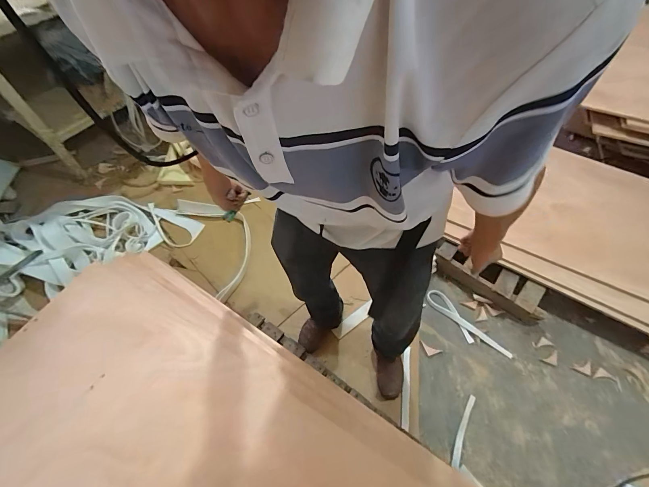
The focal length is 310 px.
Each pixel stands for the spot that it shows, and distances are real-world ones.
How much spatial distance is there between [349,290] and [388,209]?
3.678ft

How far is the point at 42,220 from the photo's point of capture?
1528 mm

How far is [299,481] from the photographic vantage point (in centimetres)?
72.1

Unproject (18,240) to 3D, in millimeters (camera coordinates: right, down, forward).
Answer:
(-1481, -15, 1477)

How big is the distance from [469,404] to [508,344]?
0.319m

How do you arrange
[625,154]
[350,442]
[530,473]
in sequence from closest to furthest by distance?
[350,442] → [530,473] → [625,154]

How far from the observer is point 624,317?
1253 mm

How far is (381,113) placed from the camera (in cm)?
19.9

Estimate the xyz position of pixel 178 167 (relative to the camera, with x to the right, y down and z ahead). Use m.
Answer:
(-0.833, -0.434, 1.743)

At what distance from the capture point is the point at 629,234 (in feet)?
4.656

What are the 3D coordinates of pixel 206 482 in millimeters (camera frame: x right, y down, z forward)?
(-274, 555, 708)

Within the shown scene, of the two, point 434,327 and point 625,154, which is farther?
point 625,154

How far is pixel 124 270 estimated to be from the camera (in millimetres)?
1075

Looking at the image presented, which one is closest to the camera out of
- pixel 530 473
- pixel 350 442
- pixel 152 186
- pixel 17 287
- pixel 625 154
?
pixel 350 442

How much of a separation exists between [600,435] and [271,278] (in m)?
1.433

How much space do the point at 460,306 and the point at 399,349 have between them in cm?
43.8

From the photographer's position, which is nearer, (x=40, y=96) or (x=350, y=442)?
(x=350, y=442)

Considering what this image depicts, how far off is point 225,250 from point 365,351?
84.6 centimetres

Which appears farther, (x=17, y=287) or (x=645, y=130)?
(x=645, y=130)

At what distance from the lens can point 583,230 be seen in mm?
1401

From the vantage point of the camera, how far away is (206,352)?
0.878m

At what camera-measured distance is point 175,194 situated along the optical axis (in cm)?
176.2

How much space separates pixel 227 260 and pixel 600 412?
1696mm
